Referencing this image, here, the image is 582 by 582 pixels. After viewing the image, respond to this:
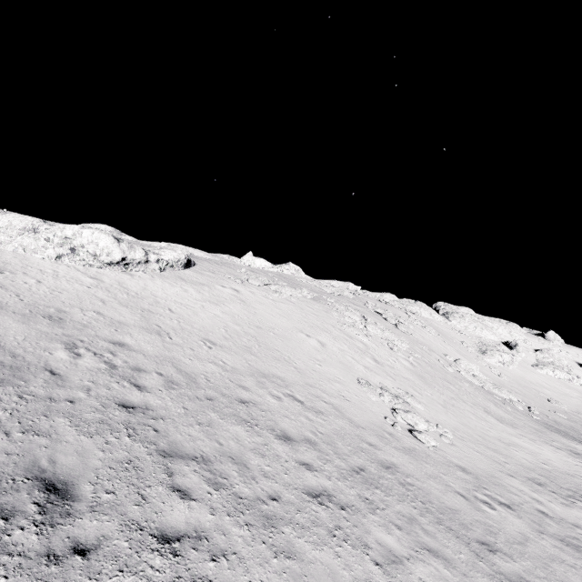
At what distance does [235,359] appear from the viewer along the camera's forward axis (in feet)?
47.6

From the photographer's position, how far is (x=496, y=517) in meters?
10.4

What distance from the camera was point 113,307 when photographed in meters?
15.0

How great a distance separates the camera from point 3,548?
418cm

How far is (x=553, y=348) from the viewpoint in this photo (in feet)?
222

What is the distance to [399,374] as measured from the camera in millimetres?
21766

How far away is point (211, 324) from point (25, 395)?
10.6m

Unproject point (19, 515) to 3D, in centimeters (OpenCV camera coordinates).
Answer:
(-437, 360, 468)

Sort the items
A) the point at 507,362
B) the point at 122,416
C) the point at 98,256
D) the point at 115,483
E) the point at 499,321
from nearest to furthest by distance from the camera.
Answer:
the point at 115,483 → the point at 122,416 → the point at 98,256 → the point at 507,362 → the point at 499,321

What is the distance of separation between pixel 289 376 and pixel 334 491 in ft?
22.3

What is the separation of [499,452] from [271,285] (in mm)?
21219

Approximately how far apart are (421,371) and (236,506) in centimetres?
2133

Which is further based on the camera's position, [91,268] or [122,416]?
[91,268]

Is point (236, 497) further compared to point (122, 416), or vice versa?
point (122, 416)

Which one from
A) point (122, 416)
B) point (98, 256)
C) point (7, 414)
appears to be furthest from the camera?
point (98, 256)

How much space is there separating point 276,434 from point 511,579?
24.2ft

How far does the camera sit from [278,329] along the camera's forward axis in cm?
2066

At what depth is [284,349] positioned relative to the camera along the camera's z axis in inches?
707

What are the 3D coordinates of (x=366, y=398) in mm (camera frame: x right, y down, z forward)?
(4212, 5977, 16141)

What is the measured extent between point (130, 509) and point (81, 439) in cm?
218

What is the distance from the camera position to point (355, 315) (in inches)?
1155

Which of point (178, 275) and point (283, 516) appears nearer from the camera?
point (283, 516)

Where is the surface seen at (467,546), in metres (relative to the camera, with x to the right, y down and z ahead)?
(5.14, 7.44, 8.45)
